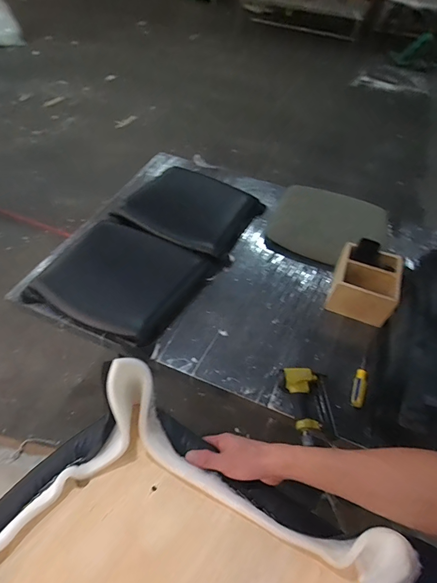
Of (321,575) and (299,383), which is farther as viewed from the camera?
(299,383)

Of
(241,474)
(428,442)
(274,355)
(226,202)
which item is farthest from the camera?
(226,202)

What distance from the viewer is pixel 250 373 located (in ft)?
3.467

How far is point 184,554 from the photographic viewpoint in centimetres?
42.5

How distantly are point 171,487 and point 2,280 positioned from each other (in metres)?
2.103

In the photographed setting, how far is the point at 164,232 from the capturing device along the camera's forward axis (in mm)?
1412

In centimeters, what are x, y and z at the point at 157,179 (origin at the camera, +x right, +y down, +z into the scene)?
(-29.3, -53.4, 168.7)

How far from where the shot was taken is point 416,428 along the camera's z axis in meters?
0.748

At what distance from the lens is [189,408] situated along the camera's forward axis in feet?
5.894

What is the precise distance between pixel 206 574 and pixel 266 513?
0.327 ft

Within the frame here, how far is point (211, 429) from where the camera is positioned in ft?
5.838

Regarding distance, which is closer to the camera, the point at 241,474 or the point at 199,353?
the point at 241,474

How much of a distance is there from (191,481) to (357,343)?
0.891 m

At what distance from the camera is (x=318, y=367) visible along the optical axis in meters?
1.081

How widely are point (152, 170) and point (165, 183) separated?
107mm

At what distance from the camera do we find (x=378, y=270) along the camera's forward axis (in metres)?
1.172

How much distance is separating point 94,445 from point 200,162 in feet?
4.950

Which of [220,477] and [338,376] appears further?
[338,376]

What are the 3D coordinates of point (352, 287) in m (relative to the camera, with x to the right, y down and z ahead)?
(0.415, -0.013, 1.088)

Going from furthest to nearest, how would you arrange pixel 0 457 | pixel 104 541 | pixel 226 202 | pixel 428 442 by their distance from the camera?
pixel 226 202 > pixel 428 442 > pixel 0 457 > pixel 104 541

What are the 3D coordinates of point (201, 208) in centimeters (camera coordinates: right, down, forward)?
(-8.1, -39.0, 166.5)

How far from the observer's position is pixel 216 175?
1.707 metres

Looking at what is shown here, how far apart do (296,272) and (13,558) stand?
1.141 meters
